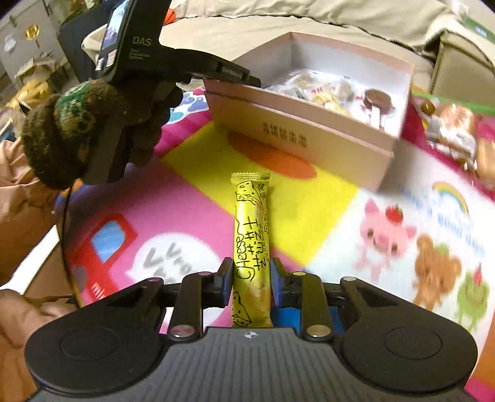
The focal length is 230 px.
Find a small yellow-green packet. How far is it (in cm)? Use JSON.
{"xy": [251, 302], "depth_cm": 12.2}
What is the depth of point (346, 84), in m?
0.293
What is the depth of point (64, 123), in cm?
13.0
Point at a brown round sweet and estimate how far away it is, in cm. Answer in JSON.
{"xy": [377, 98], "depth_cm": 26.1}
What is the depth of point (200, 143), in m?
0.267
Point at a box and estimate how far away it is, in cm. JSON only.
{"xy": [344, 145], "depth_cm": 18.7}
